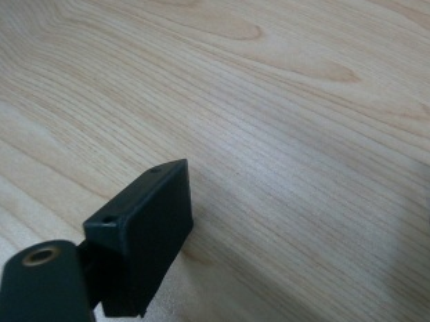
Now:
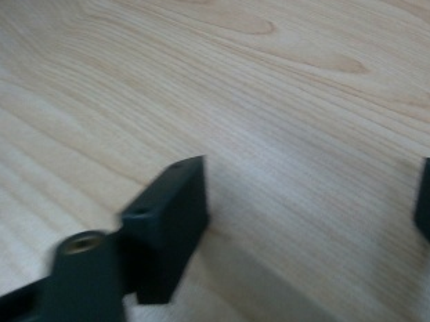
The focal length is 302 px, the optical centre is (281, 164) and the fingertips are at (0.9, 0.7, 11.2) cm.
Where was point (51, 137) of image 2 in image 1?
[23, 152]
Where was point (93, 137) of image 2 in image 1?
[67, 152]
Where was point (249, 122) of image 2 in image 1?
[233, 136]
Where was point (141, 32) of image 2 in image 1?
[122, 37]
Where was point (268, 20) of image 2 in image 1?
[256, 24]
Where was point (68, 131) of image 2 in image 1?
[41, 146]
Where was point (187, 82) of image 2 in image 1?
[168, 92]
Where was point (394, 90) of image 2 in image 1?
[387, 101]
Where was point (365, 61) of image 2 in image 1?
[356, 69]
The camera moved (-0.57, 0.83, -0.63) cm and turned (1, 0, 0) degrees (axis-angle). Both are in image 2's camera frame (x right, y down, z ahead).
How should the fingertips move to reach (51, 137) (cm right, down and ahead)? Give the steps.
Match in image 1: (23, 152)
Lens distortion: small
Corrected for the turn = (23, 152) rotated by (-1, 0, 0) degrees = (23, 157)
Disparity in x = 23 - 51 = -28 px
Pixels from centre = 23 - 281 = -258 px
Depth = (focal length * move right - pixels from centre * move ahead) / disparity = (302 * (-0.57) - (-258) * (-0.63)) / (-28) = (-172.14 - 162.54) / (-28) = -334.68 / (-28) = 12.0 cm
Right of the camera = (x - centre x) * depth / focal length = (51 - 281) * 12.0 / 302 = -9.1 cm
Down from the camera = (y - centre y) * depth / focal length = (137 - 164) * 12.0 / 302 = -1.1 cm
From the fingertips = (right, down, depth) - fingertips = (-9.1, -1.1, 12.0) - (0.9, 0.7, 11.2) = (-10.0, -1.8, 0.8) cm
Between the fingers? no
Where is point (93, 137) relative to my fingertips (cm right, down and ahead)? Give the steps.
Match in image 1: (67, 152)
Lens distortion: small
Corrected for the turn = (67, 152) rotated by (-1, 0, 0) degrees = (67, 157)
Disparity in x = 67 - 93 = -26 px
Pixels from centre = 67 - 281 = -214 px
Depth = (focal length * move right - pixels from centre * move ahead) / disparity = (302 * (-0.57) - (-214) * (-0.63)) / (-26) = (-172.14 - 134.82) / (-26) = -306.96 / (-26) = 11.8 cm
Right of the camera = (x - centre x) * depth / focal length = (93 - 281) * 11.8 / 302 = -7.3 cm
Down from the camera = (y - centre y) * depth / focal length = (137 - 164) * 11.8 / 302 = -1.1 cm
From the fingertips = (right, down, depth) - fingertips = (-7.3, -1.1, 11.8) - (0.9, 0.7, 11.2) = (-8.2, -1.8, 0.6) cm
Between the fingers? no
